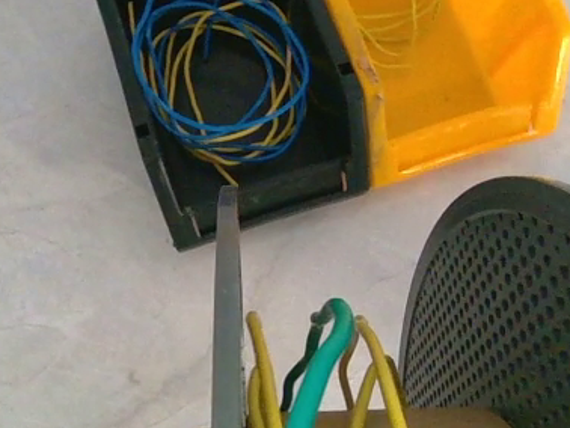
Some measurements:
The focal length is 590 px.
direct distance the spot at (x=338, y=38)–the spot at (x=560, y=226) (centimetres): 23.0
depth of the spot at (x=321, y=5) (centimetres): 33.1
the spot at (x=510, y=97) depth from viewpoint (centimetres): 39.5
farther from camera (the spot at (x=214, y=106) vs the spot at (x=338, y=38)): spot at (x=214, y=106)
the spot at (x=560, y=226) depth value (centimetres): 12.1
